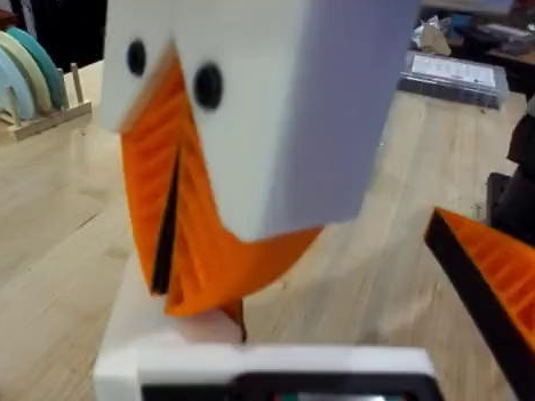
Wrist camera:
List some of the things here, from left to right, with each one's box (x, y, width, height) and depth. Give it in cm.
- light blue plate: [6, 27, 58, 82]; 56.3 cm
- clear plastic case: [398, 51, 111, 58]; 77.7 cm

